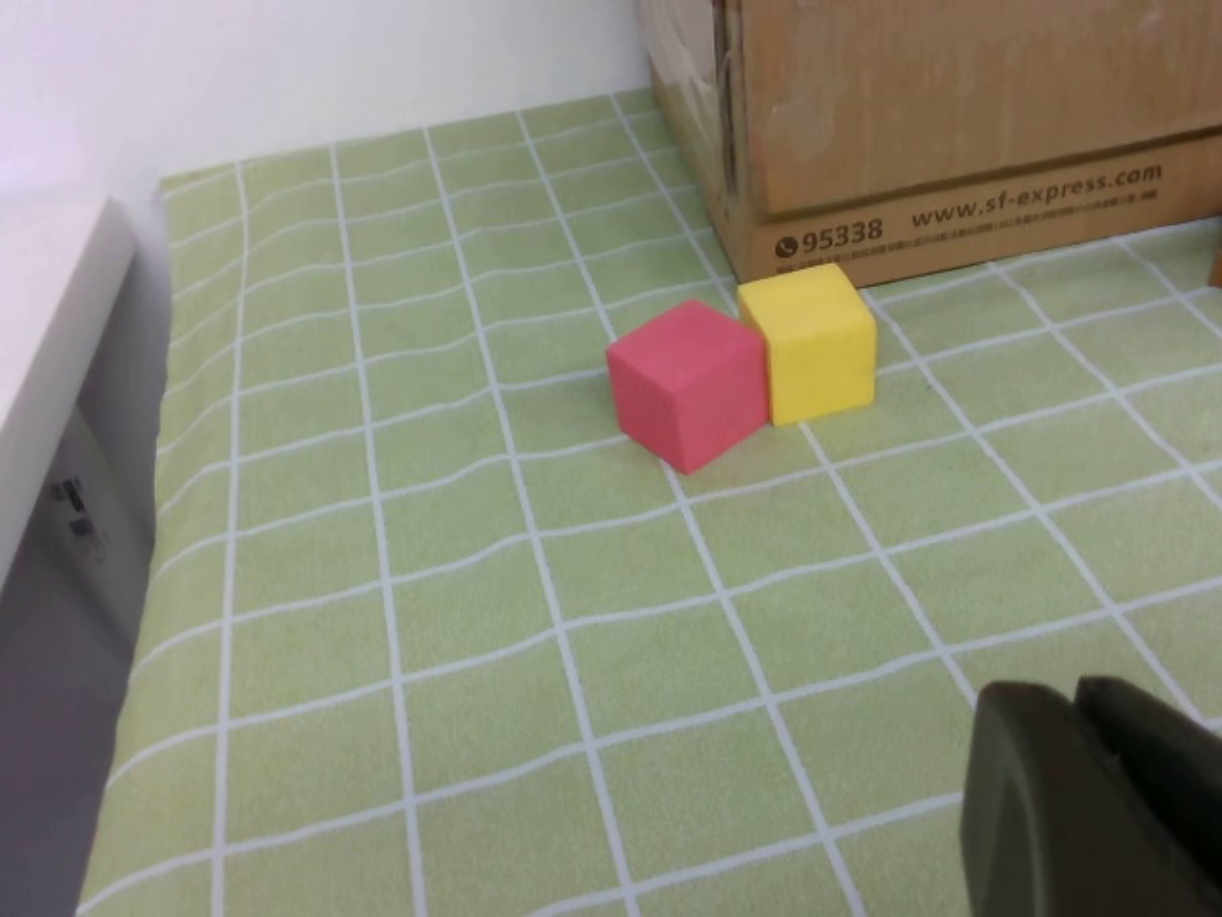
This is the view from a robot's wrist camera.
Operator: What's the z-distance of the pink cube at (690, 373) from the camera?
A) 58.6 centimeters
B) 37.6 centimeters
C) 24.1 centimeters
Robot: B)
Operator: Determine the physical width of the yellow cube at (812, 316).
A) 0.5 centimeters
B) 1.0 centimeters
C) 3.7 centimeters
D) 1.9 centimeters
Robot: C)
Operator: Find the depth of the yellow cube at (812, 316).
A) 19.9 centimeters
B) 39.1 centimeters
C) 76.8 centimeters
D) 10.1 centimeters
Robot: B)
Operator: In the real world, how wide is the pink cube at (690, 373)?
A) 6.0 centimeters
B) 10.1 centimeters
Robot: A)
